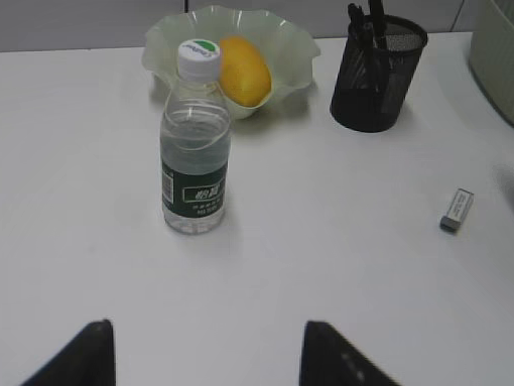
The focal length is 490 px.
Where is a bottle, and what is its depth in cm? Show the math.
Position in the image: (194, 133)
Edges: (160, 136), (229, 136)
Size in the image = 229 − 160 = 69 px
Real size ≈ 5.5 cm
Distance = focal length × real size / size in the image = 490 × 5.5 / 69 = 39.1 cm
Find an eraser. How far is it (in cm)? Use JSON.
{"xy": [452, 221], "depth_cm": 46.6}
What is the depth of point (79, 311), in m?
0.403
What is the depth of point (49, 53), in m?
0.667
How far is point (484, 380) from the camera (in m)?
0.371
